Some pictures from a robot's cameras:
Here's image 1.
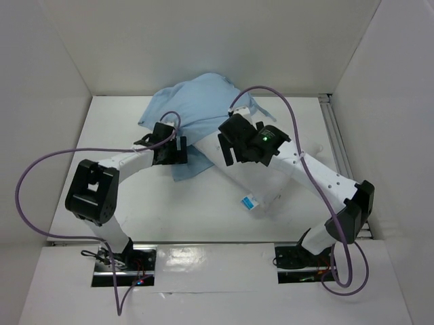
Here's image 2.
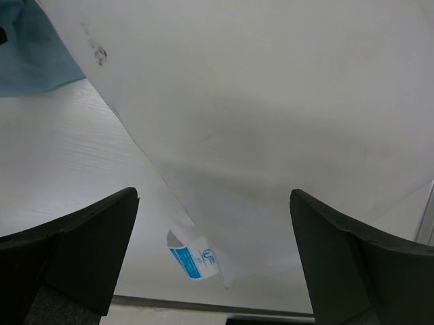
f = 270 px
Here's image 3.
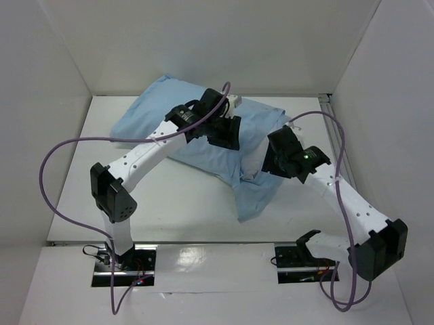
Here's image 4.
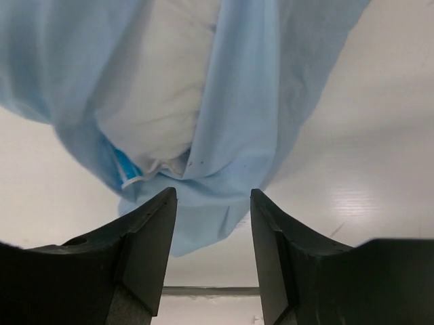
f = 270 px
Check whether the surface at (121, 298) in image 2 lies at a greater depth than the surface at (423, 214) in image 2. No.
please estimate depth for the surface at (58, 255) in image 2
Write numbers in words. Eight centimetres.
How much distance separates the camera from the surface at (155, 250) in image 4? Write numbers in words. Eleven centimetres.
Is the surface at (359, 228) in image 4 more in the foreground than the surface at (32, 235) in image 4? Yes.
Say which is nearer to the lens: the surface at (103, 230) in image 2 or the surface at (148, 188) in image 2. The surface at (103, 230) in image 2.
